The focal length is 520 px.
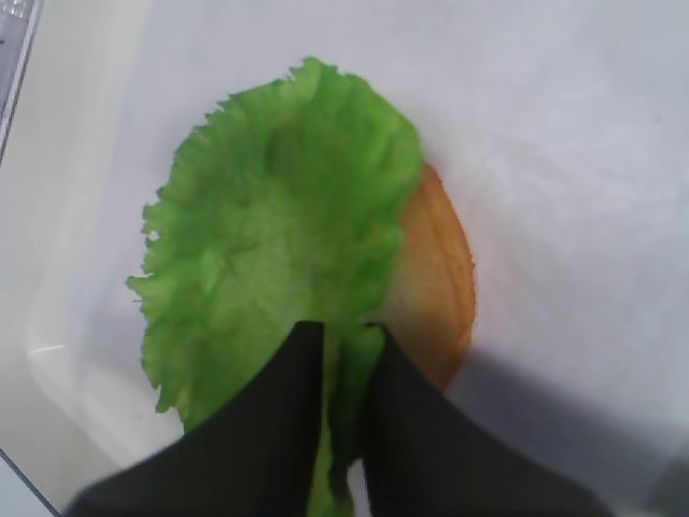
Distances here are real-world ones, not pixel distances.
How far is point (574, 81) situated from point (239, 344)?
0.364 ft

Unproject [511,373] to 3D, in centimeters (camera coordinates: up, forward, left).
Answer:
(-3.4, 13.6, -4.2)

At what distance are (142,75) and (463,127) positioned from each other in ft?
0.406

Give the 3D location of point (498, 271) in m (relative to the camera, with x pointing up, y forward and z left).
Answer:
(-0.008, 0.137, -0.039)

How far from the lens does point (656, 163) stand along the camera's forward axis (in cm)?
12.1

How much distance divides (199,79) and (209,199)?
52 millimetres

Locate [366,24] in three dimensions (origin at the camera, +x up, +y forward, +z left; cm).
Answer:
(6.3, 15.3, -0.6)

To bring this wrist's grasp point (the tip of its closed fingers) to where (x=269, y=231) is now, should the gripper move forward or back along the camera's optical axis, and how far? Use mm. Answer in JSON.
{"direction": "forward", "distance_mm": 22}

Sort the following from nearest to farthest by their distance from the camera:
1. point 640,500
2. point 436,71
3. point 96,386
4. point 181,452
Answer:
point 181,452 → point 640,500 → point 436,71 → point 96,386

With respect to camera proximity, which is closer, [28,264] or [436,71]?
[436,71]

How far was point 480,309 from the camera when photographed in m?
0.139

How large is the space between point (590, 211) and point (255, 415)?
9.3cm

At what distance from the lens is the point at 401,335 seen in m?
0.127

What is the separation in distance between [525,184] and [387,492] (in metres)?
0.087

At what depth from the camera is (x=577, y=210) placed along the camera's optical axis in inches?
5.06

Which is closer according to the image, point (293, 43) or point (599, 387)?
point (599, 387)

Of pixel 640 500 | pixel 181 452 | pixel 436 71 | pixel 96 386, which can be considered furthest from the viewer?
pixel 96 386

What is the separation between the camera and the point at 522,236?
134mm

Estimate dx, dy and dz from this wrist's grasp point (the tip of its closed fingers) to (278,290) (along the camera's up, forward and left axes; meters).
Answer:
(0.012, 0.020, 0.018)

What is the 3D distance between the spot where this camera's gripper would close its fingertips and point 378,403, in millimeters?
34

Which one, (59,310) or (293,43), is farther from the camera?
(59,310)

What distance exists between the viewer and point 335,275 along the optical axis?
0.430ft

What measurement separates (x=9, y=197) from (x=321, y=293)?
0.476 feet

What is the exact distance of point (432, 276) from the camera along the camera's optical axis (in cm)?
12.6

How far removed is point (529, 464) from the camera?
0.216 feet

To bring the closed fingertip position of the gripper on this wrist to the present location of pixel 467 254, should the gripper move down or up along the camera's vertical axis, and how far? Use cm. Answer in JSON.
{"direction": "up", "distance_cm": 2.2}

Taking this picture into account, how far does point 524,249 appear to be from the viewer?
0.441ft
